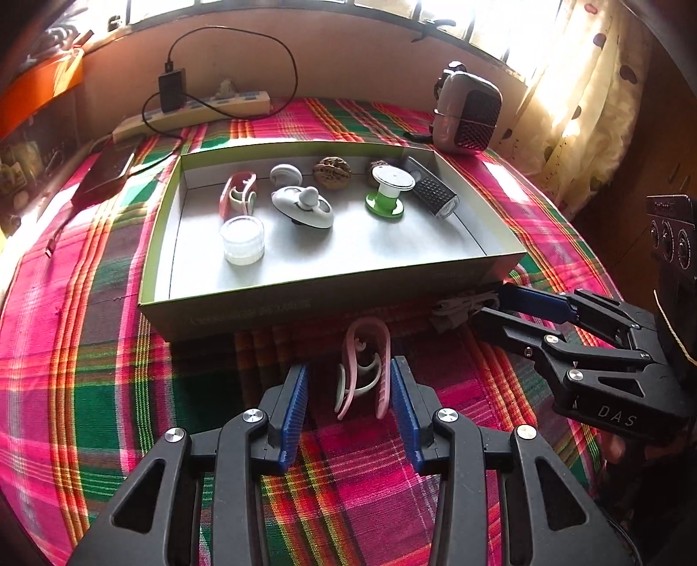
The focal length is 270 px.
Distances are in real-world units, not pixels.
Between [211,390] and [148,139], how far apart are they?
380mm

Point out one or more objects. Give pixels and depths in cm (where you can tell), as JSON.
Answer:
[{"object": "pink clip", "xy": [363, 370], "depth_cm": 12.4}, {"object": "clear round jar", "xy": [242, 240]}, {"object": "black grated light", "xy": [431, 191], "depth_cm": 21.0}, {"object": "plaid cloth", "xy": [109, 370]}, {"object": "green-and-white spool", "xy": [387, 191], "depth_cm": 19.4}, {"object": "shallow box", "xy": [304, 300], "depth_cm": 12.5}]

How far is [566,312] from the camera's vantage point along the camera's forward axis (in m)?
0.136

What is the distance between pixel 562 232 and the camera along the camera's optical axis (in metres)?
0.293

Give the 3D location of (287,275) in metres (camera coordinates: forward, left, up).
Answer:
(0.157, 0.036, 0.012)

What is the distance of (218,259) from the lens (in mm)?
154

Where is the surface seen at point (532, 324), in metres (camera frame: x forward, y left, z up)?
(0.114, -0.094, -0.014)

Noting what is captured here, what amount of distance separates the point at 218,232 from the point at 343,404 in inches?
5.42

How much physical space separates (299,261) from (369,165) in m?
0.119

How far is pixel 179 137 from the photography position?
10.22 inches

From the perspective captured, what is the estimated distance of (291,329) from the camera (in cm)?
13.9

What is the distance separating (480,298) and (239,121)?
1.219 feet

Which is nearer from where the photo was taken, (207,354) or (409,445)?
(409,445)

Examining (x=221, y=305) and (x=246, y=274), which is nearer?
(x=221, y=305)

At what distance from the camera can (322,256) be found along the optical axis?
17.1 centimetres

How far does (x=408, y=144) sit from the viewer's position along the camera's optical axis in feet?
1.077

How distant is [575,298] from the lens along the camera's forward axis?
13.5 cm

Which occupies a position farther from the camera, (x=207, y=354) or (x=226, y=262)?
(x=226, y=262)
